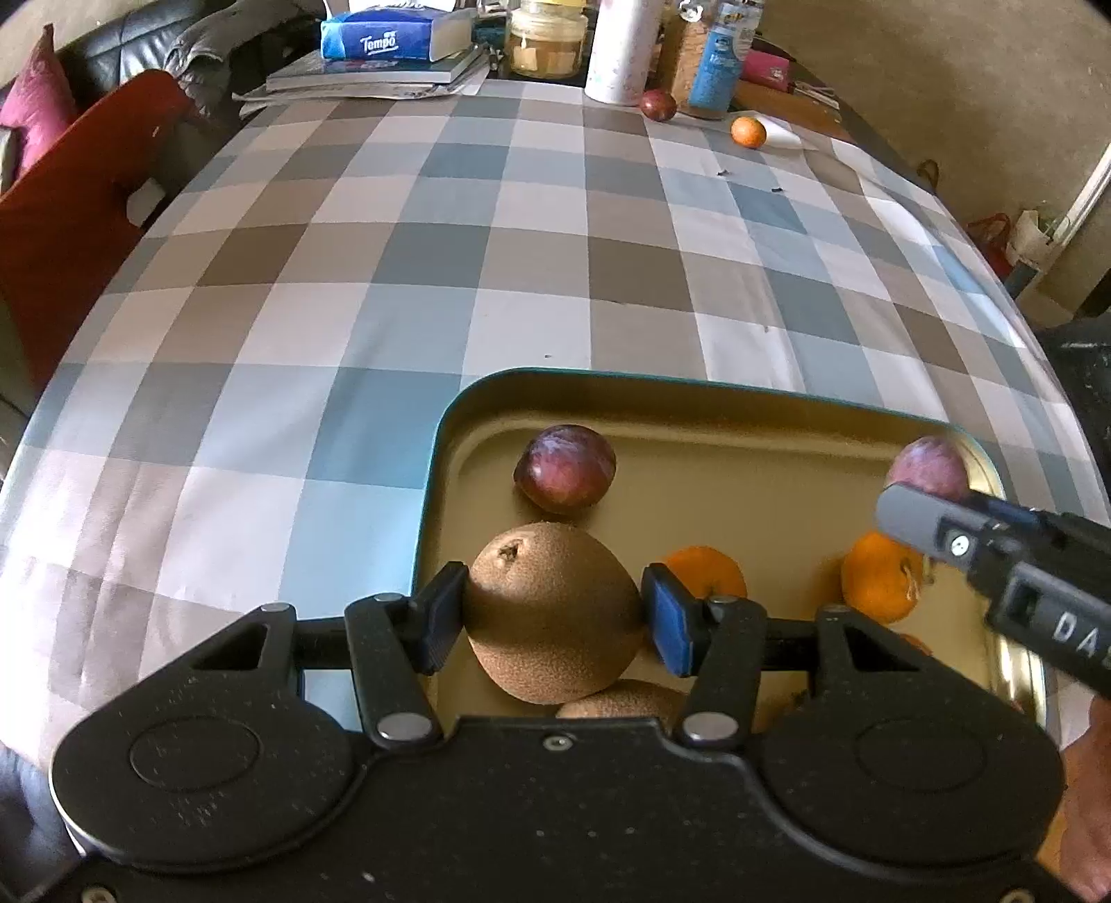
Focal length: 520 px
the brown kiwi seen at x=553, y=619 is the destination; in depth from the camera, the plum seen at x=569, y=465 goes closer
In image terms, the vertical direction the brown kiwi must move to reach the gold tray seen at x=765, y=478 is up.
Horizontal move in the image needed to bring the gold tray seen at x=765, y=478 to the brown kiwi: left.
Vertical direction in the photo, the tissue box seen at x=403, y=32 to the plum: down.
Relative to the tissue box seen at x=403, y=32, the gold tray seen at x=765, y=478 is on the right in the image.
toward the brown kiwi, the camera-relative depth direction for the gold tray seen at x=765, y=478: closer
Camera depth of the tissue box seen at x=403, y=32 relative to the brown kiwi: farther.
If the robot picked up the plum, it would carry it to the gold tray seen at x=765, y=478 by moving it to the right in the frame.
